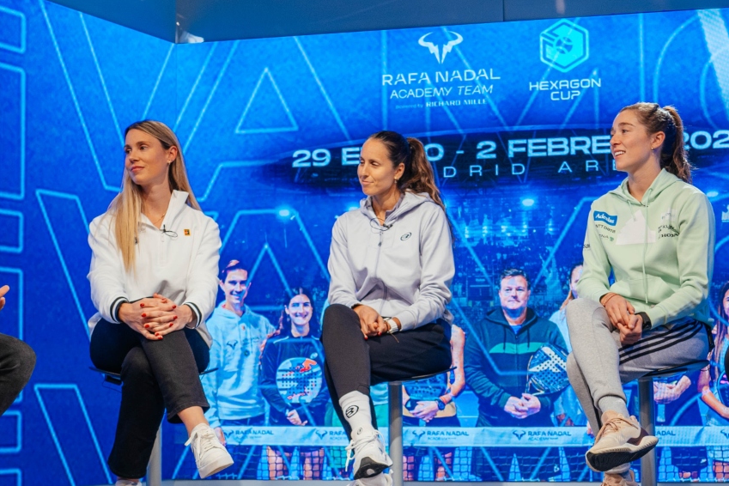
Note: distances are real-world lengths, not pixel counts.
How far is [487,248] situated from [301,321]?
3.11ft

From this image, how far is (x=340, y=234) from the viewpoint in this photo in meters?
4.16

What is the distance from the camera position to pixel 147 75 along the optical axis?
18.6ft

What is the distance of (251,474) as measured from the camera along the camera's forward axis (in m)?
5.37

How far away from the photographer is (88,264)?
530 cm

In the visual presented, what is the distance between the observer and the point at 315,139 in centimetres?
547

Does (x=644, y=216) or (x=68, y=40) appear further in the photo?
(x=68, y=40)

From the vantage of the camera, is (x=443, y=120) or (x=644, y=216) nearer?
(x=644, y=216)

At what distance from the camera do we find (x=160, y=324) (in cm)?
358

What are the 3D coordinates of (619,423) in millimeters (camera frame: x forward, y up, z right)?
(3069, -505, 713)

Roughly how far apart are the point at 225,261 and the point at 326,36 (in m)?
1.20

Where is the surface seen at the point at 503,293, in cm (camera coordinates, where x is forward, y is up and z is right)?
(513, -23, 64)

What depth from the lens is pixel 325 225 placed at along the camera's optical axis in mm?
5393

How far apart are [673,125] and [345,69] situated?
214 cm

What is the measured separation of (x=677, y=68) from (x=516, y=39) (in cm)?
76

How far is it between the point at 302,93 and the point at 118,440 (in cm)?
235

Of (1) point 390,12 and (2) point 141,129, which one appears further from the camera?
(1) point 390,12

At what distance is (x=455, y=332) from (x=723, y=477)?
136cm

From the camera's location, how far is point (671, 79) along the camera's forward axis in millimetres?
5043

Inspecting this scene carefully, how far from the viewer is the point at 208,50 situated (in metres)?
5.73

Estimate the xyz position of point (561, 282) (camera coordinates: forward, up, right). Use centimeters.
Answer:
(505, -18, 90)
